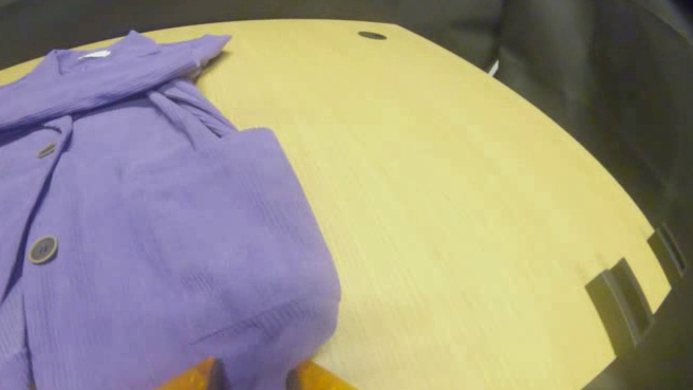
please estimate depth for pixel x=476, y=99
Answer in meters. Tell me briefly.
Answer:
Along the camera's viewing axis, pixel x=476, y=99 is 0.404 meters out.
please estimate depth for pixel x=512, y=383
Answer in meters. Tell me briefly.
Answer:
Along the camera's viewing axis, pixel x=512, y=383 is 0.146 meters out.
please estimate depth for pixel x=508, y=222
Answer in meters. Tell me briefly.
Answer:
Along the camera's viewing axis, pixel x=508, y=222 is 0.240 meters out.
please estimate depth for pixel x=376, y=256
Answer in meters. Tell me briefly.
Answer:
Along the camera's viewing axis, pixel x=376, y=256 is 0.194 meters out.
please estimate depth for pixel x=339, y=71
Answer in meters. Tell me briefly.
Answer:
Along the camera's viewing axis, pixel x=339, y=71 is 0.400 meters out.
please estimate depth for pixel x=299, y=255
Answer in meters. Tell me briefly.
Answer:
Along the camera's viewing axis, pixel x=299, y=255 is 0.162 meters out.
